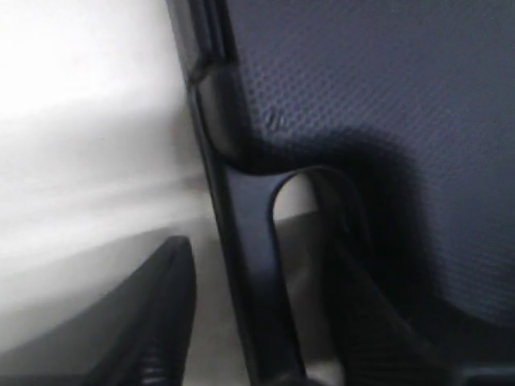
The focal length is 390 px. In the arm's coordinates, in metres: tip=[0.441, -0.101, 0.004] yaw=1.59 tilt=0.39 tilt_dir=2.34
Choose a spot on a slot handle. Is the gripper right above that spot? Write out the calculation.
Slot handle: pixel (245, 240)
Spot straight below the gripper: (261, 280)
Error right in the image ≈ -0.008 m
Error up in the image ≈ 0.016 m
Image right, in the arm's axes = (cos(yaw), sin(yaw)) = (cos(1.59), sin(1.59)) = (-0.019, 1.000)
Image up, in the arm's axes = (-sin(yaw), cos(yaw)) = (-1.000, -0.019)
Move = error right * image right + error up * image up = -0.008 * (-0.019, 1.000) + 0.016 * (-1.000, -0.019) = (-0.016, -0.008) m
Goal = tip + move = (0.441, -0.101) + (-0.016, -0.008) = (0.425, -0.109) m
Distance to move = sqrt((-0.016)^2 + (-0.008)^2) = 0.018 m
Lined up (within 0.02 m)? 0.018 < 0.02, so yes
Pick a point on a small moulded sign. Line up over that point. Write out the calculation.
Small moulded sign: pixel (276, 121)
Spot straight below the gripper: (261, 280)
Error right in the image ≈ -0.006 m, ignoring height (the point only appears right of the landing spot because of the viewpoint)
Error up in the image ≈ 0.047 m
Image right, in the arm's axes = (cos(yaw), sin(yaw)) = (cos(1.59), sin(1.59)) = (-0.019, 1.000)
Image up, in the arm's axes = (-sin(yaw), cos(yaw)) = (-1.000, -0.019)
Move = error right * image right + error up * image up = -0.006 * (-0.019, 1.000) + 0.047 * (-1.000, -0.019) = (-0.047, -0.007) m
Goal = tip + move = (0.441, -0.101) + (-0.047, -0.007) = (0.394, -0.108) m
Distance to move = sqrt((-0.047)^2 + (-0.007)^2) = 0.048 m
Lined up before moving (within 0.02 m)? 0.048 >= 0.02, so no
